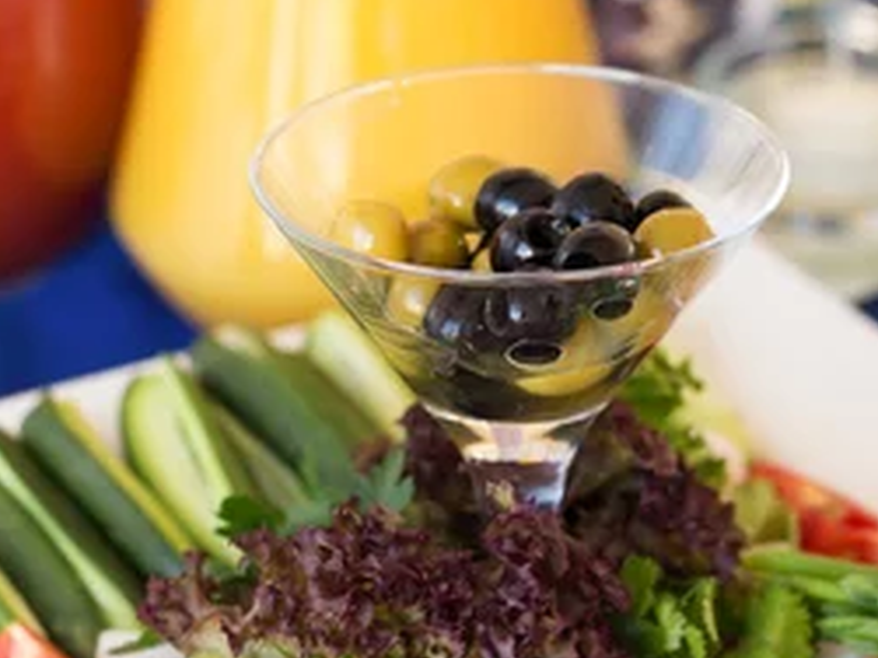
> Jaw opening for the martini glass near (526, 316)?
~101 millimeters
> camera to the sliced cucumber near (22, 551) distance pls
~1054 millimeters
